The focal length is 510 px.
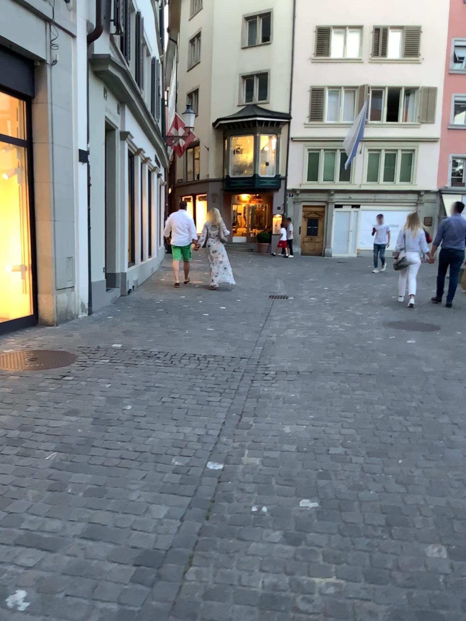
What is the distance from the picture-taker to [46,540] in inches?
85.0

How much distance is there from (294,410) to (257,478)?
1053 mm

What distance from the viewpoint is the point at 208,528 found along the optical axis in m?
2.29

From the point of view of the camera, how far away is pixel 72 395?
3.91m

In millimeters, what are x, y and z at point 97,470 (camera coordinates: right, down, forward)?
(-727, 900, 2764)

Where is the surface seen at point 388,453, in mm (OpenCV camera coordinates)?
(919, 882, 3018)

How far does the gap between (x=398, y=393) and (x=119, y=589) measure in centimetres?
285

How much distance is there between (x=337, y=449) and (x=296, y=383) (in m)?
1.27

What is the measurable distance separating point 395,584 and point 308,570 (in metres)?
0.33

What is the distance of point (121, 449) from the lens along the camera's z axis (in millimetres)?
3041

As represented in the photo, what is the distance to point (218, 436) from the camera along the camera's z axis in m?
3.29

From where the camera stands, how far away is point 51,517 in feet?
7.64

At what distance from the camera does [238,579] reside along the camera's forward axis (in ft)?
6.40

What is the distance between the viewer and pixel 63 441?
122 inches

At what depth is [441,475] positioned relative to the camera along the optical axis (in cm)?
275

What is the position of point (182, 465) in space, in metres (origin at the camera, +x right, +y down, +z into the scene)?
(-0.28, 0.91, 2.88)

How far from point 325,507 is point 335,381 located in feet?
6.71
